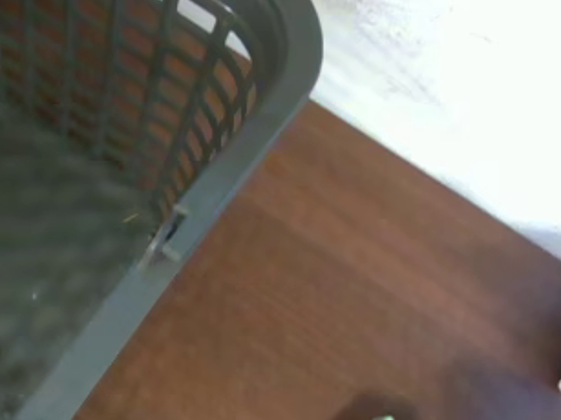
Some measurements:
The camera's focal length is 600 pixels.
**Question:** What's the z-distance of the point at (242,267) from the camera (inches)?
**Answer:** 21.5 in

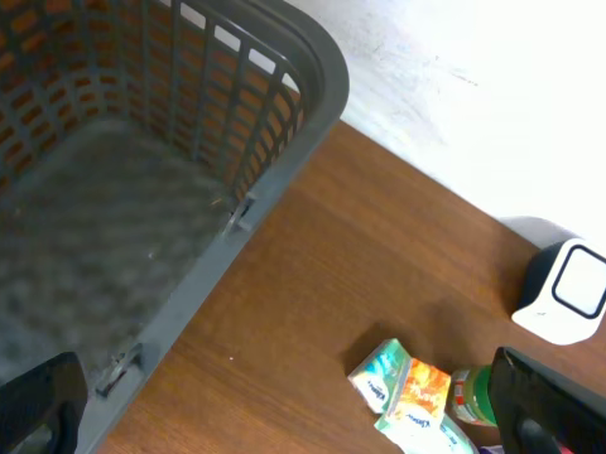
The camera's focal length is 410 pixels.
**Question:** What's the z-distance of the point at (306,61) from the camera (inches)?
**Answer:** 12.1 in

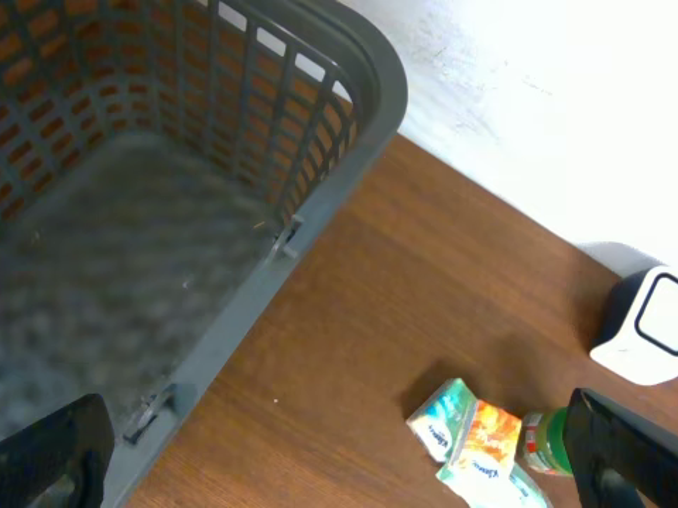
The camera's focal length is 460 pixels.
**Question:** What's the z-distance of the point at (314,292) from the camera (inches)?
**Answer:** 20.7 in

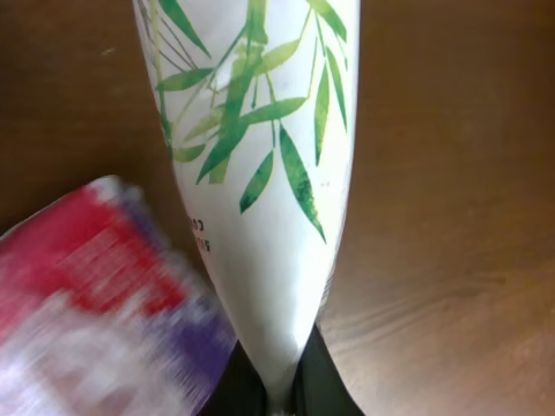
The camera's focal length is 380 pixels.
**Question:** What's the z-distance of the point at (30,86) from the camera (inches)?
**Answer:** 7.4 in

